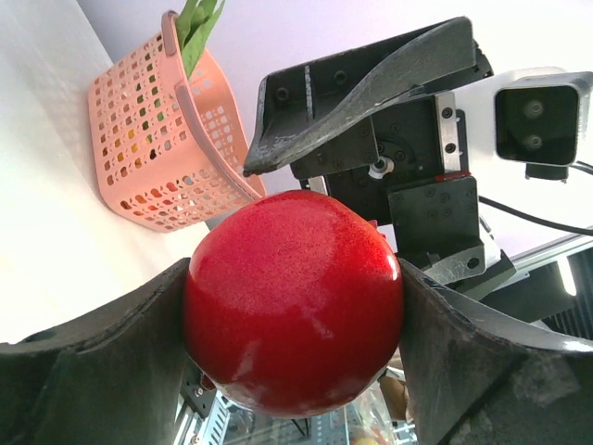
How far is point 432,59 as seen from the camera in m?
0.16

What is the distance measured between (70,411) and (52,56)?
0.58 meters

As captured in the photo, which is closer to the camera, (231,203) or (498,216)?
(231,203)

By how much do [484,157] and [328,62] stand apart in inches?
4.42

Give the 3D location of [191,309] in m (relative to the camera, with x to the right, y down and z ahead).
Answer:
(-0.034, 0.027, 0.112)

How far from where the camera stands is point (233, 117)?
63.6 cm

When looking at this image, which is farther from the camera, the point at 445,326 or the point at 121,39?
the point at 121,39

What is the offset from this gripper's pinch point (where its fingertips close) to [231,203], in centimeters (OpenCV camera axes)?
(-9.2, -4.6, 35.1)

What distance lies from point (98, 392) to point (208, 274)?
0.04 metres

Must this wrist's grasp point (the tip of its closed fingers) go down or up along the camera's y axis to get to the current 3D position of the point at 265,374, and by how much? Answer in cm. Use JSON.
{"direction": "down", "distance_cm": 2.3}

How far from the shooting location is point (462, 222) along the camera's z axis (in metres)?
0.21

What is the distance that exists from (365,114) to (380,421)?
3.043 ft

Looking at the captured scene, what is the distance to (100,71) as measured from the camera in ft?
1.95

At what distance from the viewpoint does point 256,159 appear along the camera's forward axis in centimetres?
12.6

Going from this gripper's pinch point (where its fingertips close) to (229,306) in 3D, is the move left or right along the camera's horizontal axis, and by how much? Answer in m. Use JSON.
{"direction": "left", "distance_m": 0.017}

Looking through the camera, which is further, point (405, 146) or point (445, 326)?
point (405, 146)

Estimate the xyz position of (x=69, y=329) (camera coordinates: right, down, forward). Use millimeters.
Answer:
(-51, 24, 80)

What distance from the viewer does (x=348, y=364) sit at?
10.1cm

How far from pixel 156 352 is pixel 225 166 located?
339mm

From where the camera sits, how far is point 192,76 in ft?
2.02

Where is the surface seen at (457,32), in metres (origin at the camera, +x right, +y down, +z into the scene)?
(0.070, -0.084, 0.157)

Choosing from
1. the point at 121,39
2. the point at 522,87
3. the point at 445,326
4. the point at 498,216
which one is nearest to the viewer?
the point at 445,326

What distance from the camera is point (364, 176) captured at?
22.2cm

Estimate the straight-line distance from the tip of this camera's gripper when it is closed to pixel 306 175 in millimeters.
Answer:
74

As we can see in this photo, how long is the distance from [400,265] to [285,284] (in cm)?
5.4

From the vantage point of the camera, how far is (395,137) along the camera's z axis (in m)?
0.21

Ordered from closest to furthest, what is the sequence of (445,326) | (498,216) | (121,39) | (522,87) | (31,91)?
(445,326), (522,87), (31,91), (121,39), (498,216)
